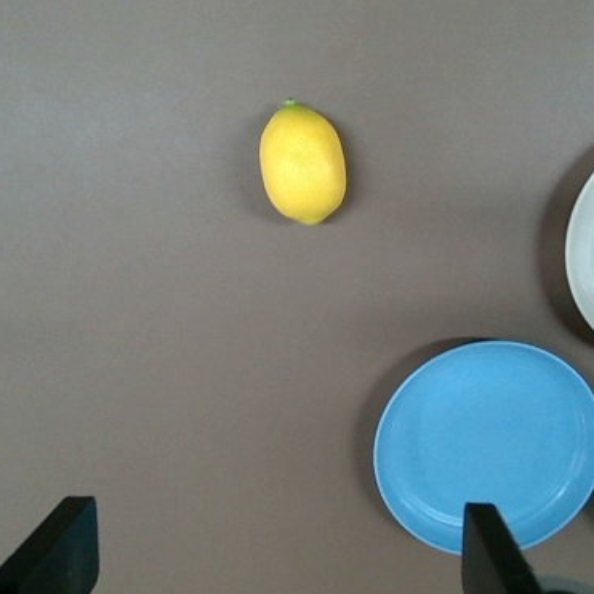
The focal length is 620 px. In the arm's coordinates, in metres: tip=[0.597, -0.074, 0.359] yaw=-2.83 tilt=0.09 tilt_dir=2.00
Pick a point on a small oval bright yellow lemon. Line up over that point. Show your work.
Small oval bright yellow lemon: at (300, 148)
Going straight down, the gripper lands at: (303, 298)
Gap right in the picture ≈ 0.002 m
Gap up in the picture ≈ 0.118 m
Picture right, in the arm's axes = (cos(yaw), sin(yaw)) = (cos(-2.83), sin(-2.83)) = (-0.952, -0.307)
Picture up, in the arm's axes = (-sin(yaw), cos(yaw)) = (0.307, -0.952)
Move = gap right × picture right + gap up × picture up = 0.002 × (-0.952, -0.307) + 0.118 × (0.307, -0.952) = (0.034, -0.113) m
New position = tip + move = (0.597, -0.074) + (0.034, -0.113) = (0.631, -0.187) m
Distance to move = √(0.034² + (-0.113)²) = 0.118 m
Lined up to begin with (within 0.02 m)? 0.118 ≥ 0.02, so no
